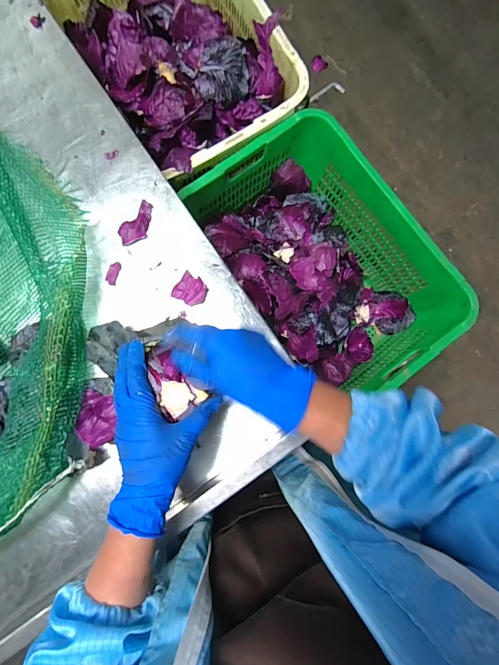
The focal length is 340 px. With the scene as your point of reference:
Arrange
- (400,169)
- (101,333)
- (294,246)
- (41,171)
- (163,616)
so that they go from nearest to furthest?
(163,616)
(101,333)
(41,171)
(294,246)
(400,169)

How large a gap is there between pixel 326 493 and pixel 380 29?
6.115ft

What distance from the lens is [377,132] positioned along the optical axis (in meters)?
1.360

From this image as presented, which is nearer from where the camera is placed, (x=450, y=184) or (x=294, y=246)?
(x=294, y=246)

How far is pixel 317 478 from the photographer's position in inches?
14.68

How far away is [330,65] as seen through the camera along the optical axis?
1397 millimetres

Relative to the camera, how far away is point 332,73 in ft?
4.582

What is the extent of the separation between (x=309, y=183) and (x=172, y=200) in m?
0.515

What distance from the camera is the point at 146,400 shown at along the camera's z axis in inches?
13.67

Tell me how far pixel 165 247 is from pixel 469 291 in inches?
24.14

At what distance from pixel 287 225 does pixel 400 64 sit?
3.820ft

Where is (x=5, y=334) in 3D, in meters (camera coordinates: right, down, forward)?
(-0.334, 0.002, 0.464)

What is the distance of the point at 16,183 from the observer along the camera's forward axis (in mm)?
474

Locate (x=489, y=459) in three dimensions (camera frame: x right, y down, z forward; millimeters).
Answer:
(185, 98, 261)

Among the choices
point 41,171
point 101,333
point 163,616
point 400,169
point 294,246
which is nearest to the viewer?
point 163,616

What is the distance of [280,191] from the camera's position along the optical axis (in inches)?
34.61

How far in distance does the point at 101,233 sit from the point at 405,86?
4.908ft

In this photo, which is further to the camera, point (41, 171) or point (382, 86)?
point (382, 86)

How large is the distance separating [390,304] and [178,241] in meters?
0.678

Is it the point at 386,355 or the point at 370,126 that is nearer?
the point at 386,355

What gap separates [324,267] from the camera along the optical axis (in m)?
0.777

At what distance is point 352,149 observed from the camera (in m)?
0.725

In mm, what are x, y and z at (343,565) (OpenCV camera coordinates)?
(67, 167, 243)
